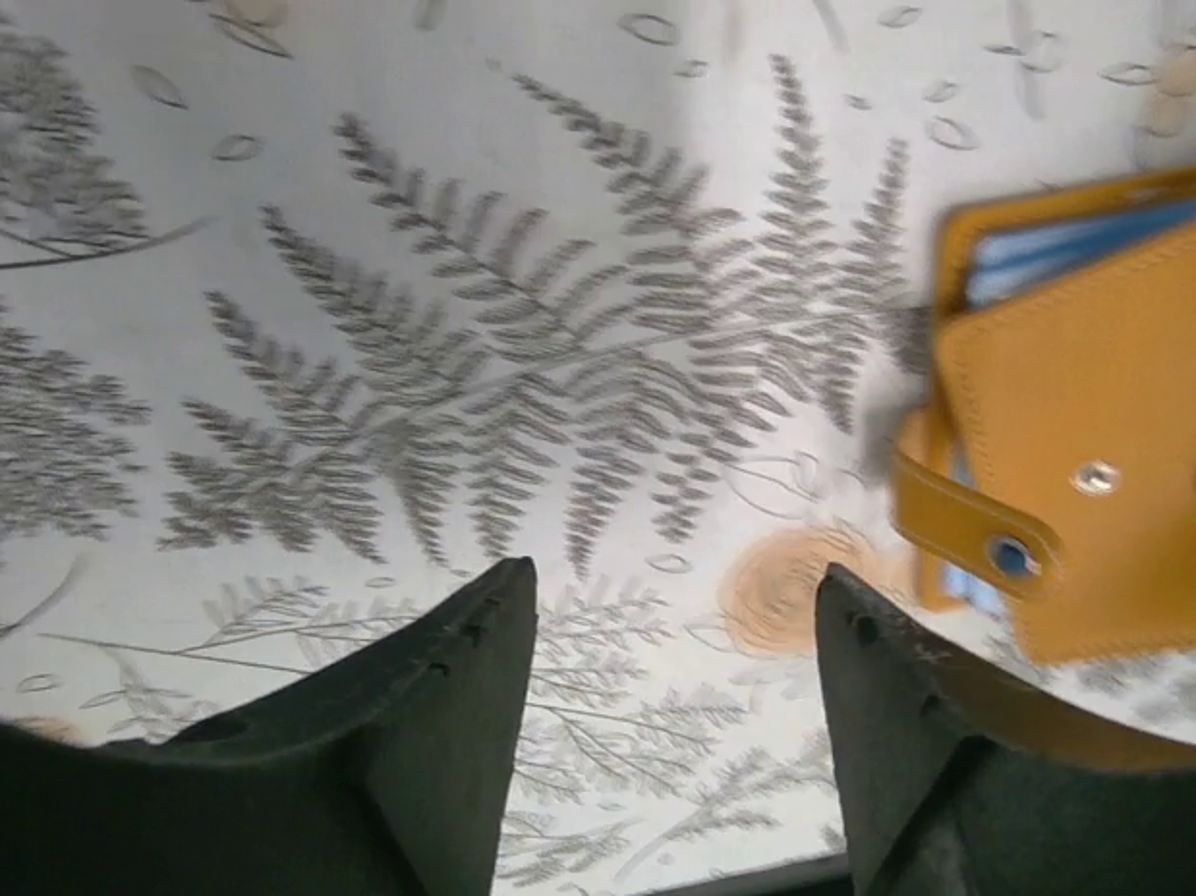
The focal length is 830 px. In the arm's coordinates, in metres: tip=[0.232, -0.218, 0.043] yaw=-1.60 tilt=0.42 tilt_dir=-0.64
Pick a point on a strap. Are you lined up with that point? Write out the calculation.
Strap: at (953, 520)
Where the gripper would land: (632, 481)
Offset right in the image ≈ 0.062 m
Offset up in the image ≈ -0.003 m
Image right, in the arm's axes = (cos(yaw), sin(yaw)) = (cos(-1.60), sin(-1.60)) = (-0.029, -1.000)
Image up, in the arm's axes = (-sin(yaw), cos(yaw)) = (1.000, -0.029)
Move = offset right × image right + offset up × image up = 0.062 × (-0.029, -1.000) + (-0.003) × (1.000, -0.029) = (-0.005, -0.062) m
Goal = tip + move = (0.232, -0.218) + (-0.005, -0.062) = (0.227, -0.280) m
Length of the move = √((-0.005)² + (-0.062)²) = 0.062 m
Lined up (within 0.02 m)? 0.062 ≥ 0.02, so no
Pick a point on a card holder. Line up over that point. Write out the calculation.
Card holder: at (1119, 371)
Where the gripper would land: (632, 481)
Offset right in the image ≈ 0.098 m
Offset up in the image ≈ 0.024 m
Image right, in the arm's axes = (cos(yaw), sin(yaw)) = (cos(-1.60), sin(-1.60)) = (-0.029, -1.000)
Image up, in the arm's axes = (-sin(yaw), cos(yaw)) = (1.000, -0.029)
Move = offset right × image right + offset up × image up = 0.098 × (-0.029, -1.000) + 0.024 × (1.000, -0.029) = (0.021, -0.099) m
Goal = tip + move = (0.232, -0.218) + (0.021, -0.099) = (0.253, -0.317) m
Length of the move = √(0.021² + (-0.099)²) = 0.101 m
Lined up before moving (within 0.02 m)? 0.101 ≥ 0.02, so no
